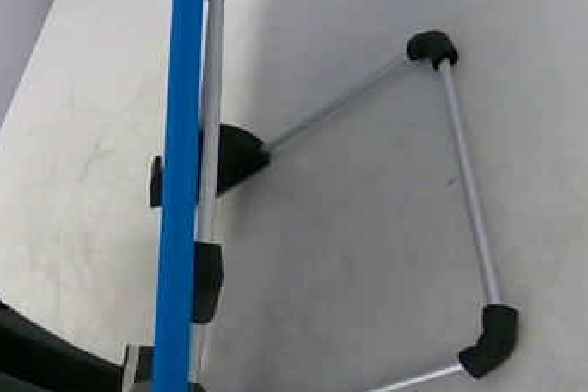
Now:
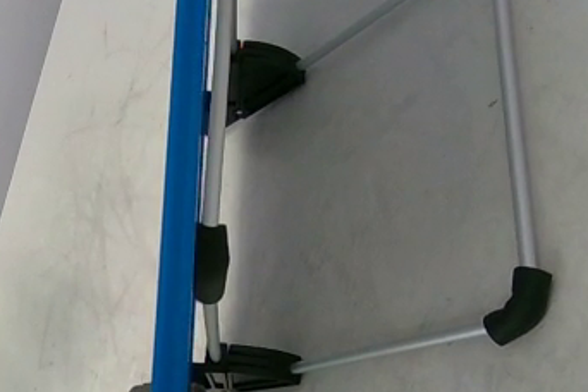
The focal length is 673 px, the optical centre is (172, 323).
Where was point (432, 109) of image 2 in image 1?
[396, 182]
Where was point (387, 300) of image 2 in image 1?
[350, 352]
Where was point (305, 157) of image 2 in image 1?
[272, 219]
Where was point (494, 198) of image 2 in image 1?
[453, 263]
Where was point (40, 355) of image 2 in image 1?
out of view
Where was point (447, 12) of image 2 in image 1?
[411, 100]
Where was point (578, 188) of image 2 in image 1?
[529, 257]
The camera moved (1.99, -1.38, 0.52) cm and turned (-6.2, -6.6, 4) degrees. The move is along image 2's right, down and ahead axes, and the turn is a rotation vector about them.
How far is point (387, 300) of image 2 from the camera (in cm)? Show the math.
Same point in image 1: (350, 352)
Lens distortion: small
Without the rotation = (350, 352) rotated by (6.2, 6.6, -4) degrees = (436, 263)
Parallax in x = 436 - 387 = 49 px
Pixels from centre = 436 - 172 = 264 px
Depth = (focal length × move right - pixels from centre × move ahead) / parallax = (673 × 1.99 - 264 × 0.52) / 49 = (1339.27 - 137.28) / 49 = 1201.99 / 49 = 24.5 cm
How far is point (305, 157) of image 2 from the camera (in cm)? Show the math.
Same point in image 1: (272, 219)
Lens distortion: small
Without the rotation = (272, 219) rotated by (6.2, 6.6, -4) degrees = (346, 129)
Parallax in x = 346 - 305 = 41 px
Pixels from centre = 346 - 172 = 174 px
Depth = (focal length × move right - pixels from centre × move ahead) / parallax = (673 × 1.99 - 174 × 0.52) / 41 = (1339.27 - 90.48) / 41 = 1248.79 / 41 = 30.5 cm
